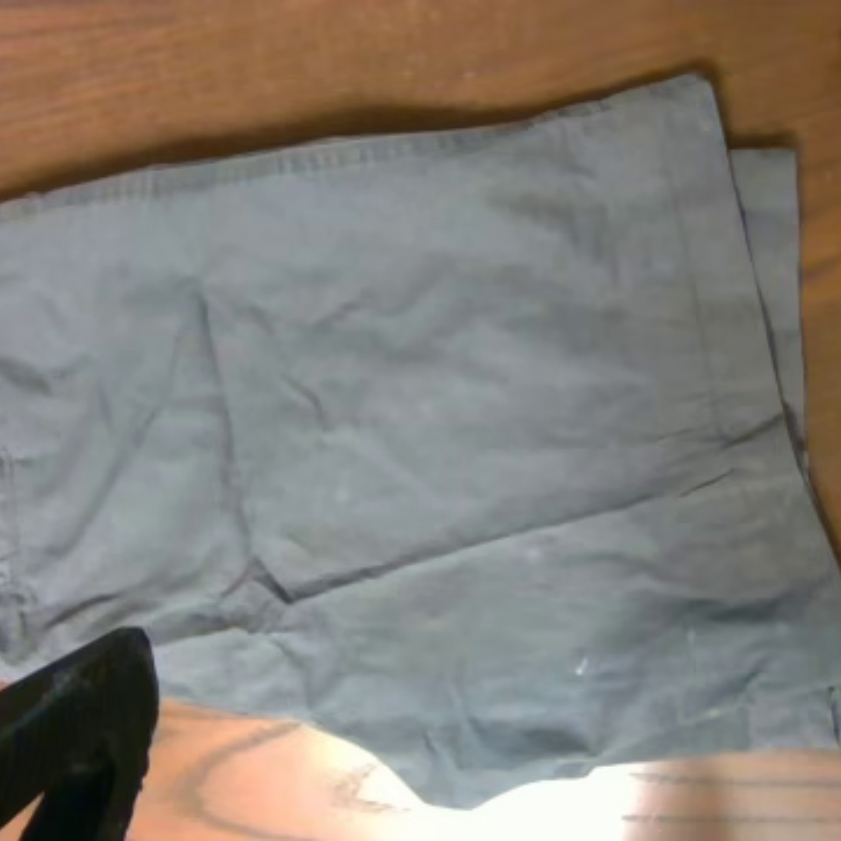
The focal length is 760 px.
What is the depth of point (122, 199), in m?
0.39
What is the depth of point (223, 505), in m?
0.41
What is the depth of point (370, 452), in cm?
39.2
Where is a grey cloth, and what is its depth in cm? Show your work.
Pixel: (318, 407)
Edge pixels: (248, 157), (348, 738)
Size in the image = sqrt((348 - 248)^2 + (738 - 157)^2) = 590 px
True size: about 31.2 cm
Distance from the camera = focal length * true size / size in the image = 760 * 31.2 / 590 = 40.2 cm
